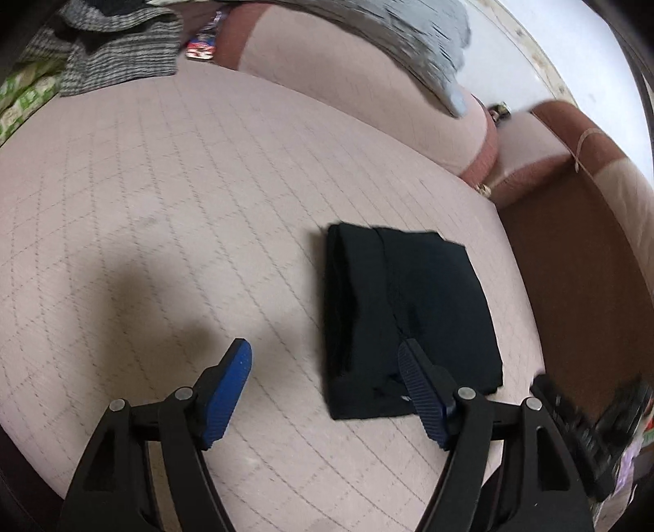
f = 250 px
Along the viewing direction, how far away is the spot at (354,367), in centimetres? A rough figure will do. 16 cm.
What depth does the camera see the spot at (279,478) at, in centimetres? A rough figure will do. 13 cm.
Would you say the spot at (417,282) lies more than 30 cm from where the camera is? No.
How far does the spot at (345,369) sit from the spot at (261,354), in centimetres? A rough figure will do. 6 cm.
